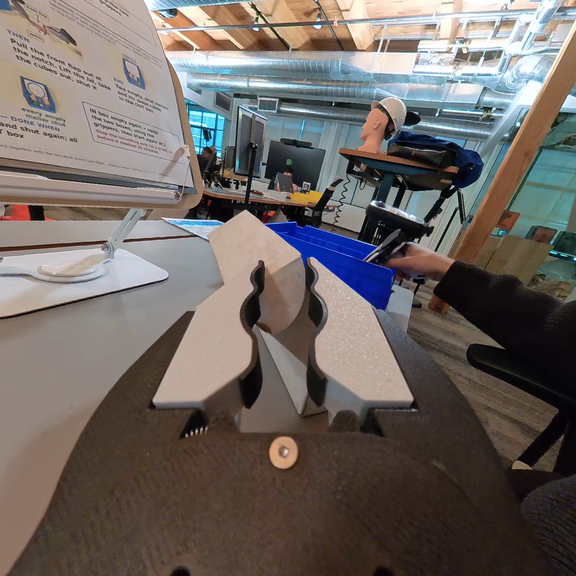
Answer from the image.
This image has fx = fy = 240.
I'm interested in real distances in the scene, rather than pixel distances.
The Euclidean distance from the point at <430, 78> to the point at <559, 472> measures 203.5 inches.
The straight-line distance between the point at <454, 329> and the point at <334, 325> is 110.8 inches.
The Euclidean distance from the point at <132, 248> to the point at <6, 481> measures 17.4 inches.
Given the point at <559, 472> and the point at <430, 78>, the farther one from the lens is the point at <430, 78>.
The depth of the point at <132, 248> is 19.8 inches.
In this image, the depth of the point at <454, 329> is roughly 92.9 inches.
Of the two, the point at <6, 481> and the point at <30, 132>, the farther is the point at <30, 132>.
In camera coordinates, the point at <334, 325> has a depth of 3.5 inches.
